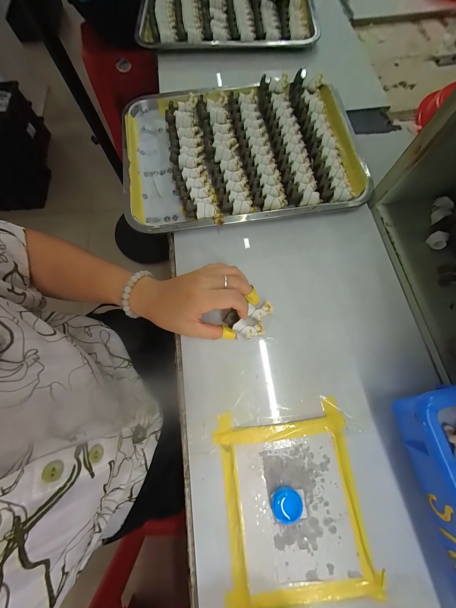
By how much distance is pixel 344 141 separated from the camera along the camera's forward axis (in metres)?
0.333

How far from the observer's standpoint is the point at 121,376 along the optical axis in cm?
29.3

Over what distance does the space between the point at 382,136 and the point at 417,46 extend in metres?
0.275

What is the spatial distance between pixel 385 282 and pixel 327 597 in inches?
12.96

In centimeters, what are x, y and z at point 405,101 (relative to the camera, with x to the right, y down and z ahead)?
(32.5, -37.1, 40.0)

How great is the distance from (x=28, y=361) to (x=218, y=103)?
0.444 meters

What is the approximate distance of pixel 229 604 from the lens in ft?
0.663

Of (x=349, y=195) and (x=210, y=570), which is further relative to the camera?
(x=349, y=195)

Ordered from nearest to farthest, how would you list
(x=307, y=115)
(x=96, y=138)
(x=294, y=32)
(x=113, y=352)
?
(x=113, y=352) → (x=307, y=115) → (x=294, y=32) → (x=96, y=138)

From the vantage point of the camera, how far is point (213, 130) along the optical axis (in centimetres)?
33.4

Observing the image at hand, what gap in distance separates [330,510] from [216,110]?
54.3 centimetres

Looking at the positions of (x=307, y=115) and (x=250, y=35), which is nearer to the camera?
(x=307, y=115)

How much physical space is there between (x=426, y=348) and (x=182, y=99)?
1.652 ft

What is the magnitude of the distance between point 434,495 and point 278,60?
713 mm

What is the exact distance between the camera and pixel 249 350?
26.6cm

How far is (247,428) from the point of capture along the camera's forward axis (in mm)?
241

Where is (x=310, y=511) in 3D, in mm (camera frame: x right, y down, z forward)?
(83, 209, 221)

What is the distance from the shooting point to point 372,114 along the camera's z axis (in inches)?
14.85

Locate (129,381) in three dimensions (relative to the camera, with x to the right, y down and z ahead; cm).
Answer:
(-13.1, 10.3, 29.1)

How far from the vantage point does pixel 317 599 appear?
7.93 inches

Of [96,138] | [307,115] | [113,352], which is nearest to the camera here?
[113,352]

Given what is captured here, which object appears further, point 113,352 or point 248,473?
point 113,352

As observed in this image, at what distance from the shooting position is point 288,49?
16.71 inches
